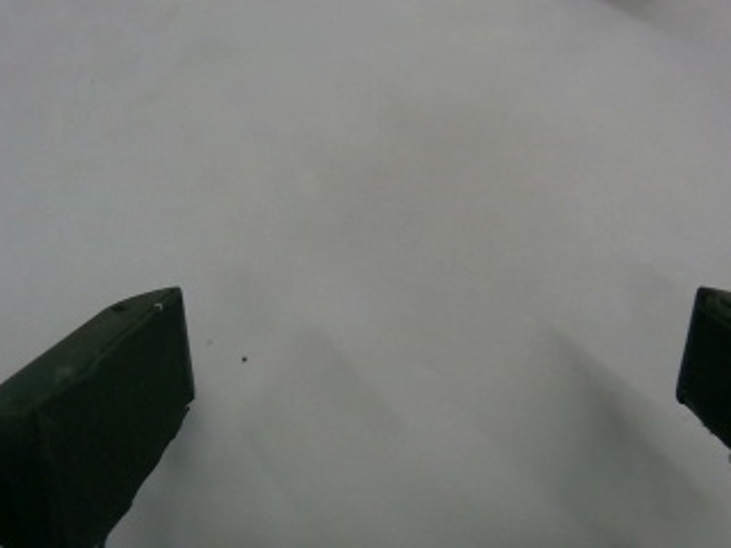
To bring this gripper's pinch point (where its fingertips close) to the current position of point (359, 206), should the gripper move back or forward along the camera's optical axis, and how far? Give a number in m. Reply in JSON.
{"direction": "forward", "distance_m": 0.022}

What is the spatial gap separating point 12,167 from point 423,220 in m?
0.115

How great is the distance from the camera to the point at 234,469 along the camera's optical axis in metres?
0.106

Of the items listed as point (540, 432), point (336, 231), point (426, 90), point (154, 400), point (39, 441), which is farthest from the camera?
point (426, 90)

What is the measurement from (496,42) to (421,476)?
0.134m

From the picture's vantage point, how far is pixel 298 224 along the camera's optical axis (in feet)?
0.431

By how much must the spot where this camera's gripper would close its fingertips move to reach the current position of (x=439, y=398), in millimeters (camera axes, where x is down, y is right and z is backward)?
(22, 2, 1)

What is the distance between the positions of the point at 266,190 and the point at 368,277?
3.8cm

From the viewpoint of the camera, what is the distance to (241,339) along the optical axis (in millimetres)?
118

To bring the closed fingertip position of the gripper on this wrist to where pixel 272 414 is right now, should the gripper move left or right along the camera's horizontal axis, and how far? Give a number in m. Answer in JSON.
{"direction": "left", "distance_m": 0.035}

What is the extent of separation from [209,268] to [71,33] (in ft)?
0.336

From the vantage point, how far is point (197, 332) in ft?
0.391

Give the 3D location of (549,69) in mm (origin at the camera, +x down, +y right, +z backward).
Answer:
(-65, 58, -154)

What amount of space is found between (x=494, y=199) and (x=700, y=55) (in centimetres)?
9.3

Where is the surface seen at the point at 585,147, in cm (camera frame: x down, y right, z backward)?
(-3.7, 6.4, -14.0)

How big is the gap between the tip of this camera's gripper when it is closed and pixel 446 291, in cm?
1.2

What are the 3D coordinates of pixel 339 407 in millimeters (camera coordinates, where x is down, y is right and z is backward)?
(30, -6, -111)

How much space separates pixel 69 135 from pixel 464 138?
0.373ft

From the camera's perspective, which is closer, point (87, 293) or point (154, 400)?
point (154, 400)

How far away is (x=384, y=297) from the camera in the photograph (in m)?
0.122

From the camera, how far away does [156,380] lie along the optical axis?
0.079 meters

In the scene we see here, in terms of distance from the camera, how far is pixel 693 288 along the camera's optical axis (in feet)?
0.396

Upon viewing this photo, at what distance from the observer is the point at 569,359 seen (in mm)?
114

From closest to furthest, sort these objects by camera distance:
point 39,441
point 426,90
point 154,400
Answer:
1. point 39,441
2. point 154,400
3. point 426,90

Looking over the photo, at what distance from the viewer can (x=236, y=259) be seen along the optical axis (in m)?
0.128

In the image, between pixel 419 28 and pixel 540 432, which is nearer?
pixel 540 432
